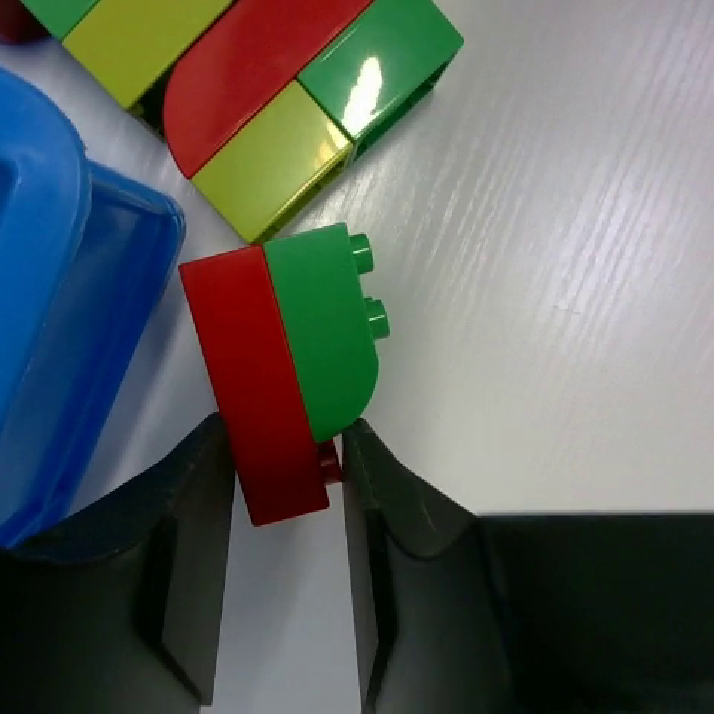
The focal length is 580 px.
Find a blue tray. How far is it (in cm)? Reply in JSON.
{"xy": [39, 253], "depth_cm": 7.6}
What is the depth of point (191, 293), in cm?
12.8
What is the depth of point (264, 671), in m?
0.177
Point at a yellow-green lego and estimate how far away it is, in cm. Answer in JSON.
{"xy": [290, 149], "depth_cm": 12.5}
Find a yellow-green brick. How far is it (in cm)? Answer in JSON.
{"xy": [128, 40], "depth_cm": 12.1}
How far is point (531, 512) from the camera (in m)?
0.169
